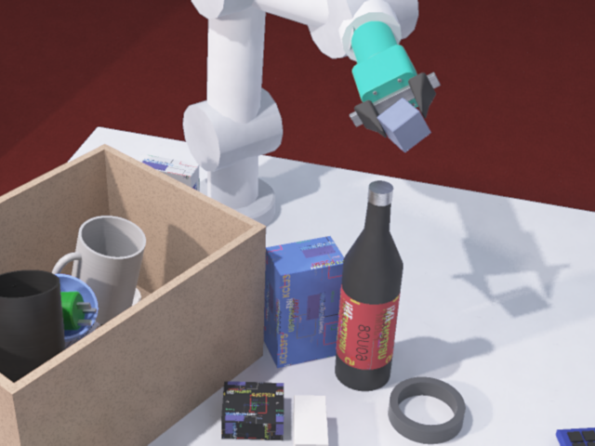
The box at (302, 300) closer than 0.56 m to the lens? (yes/no)
no

Guess how far the bottle at (369, 298) is from the lens. Give it in meters.
1.31 m

Is it more than 0.6 m from the camera to the block at (403, 124)? (yes/no)
yes

Is the camera closer to pixel (125, 407) than to pixel (247, 137)? (yes/no)
yes

How far from the camera would you say pixel (226, 201) is? Give it in meters.
1.67 m

